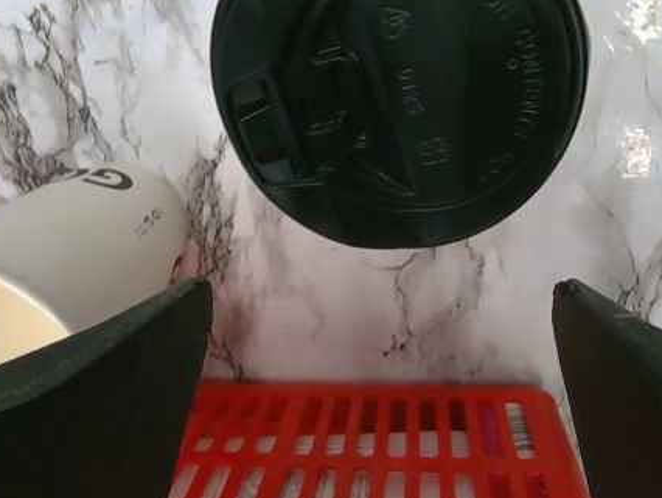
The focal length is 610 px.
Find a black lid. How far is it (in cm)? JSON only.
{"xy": [400, 53], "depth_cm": 13.2}
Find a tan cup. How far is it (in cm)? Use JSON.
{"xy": [38, 271], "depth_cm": 19.2}
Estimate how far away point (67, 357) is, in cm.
9.5
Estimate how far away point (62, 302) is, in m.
0.191
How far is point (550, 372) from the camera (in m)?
0.321
